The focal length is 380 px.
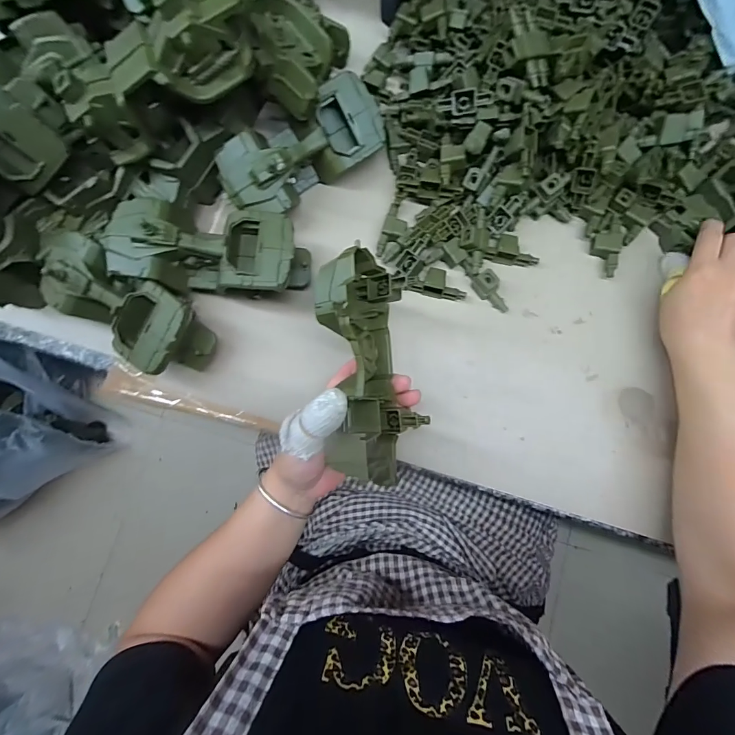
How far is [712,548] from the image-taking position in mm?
300

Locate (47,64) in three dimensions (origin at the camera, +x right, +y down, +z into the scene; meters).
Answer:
(-0.311, -0.295, 0.375)

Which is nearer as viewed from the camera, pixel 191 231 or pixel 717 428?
pixel 717 428

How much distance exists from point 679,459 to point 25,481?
1.427 meters

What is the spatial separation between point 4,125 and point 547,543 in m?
0.753

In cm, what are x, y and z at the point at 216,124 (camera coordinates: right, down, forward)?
(-15.5, -25.0, 39.6)

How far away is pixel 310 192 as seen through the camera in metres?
0.447

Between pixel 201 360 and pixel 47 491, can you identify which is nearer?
pixel 201 360

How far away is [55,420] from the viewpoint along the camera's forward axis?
1.070 m

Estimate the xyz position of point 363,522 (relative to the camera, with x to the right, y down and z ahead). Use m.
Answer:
(-0.005, 0.199, 0.494)

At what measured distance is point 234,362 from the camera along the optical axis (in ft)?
1.358

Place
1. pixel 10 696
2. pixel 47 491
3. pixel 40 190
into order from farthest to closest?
1. pixel 47 491
2. pixel 10 696
3. pixel 40 190

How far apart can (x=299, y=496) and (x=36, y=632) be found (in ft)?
4.212

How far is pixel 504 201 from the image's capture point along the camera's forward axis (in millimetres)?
400

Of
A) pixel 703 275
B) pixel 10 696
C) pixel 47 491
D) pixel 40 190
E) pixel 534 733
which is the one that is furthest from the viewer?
pixel 47 491

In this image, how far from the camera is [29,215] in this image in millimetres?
410

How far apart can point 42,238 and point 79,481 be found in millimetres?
983

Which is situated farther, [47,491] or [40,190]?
[47,491]

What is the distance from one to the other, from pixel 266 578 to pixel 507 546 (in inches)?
12.80

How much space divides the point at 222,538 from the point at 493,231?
1.307 feet

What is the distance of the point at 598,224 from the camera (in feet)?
1.339

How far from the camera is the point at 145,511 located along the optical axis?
1.163 m

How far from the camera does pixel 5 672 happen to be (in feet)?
3.024
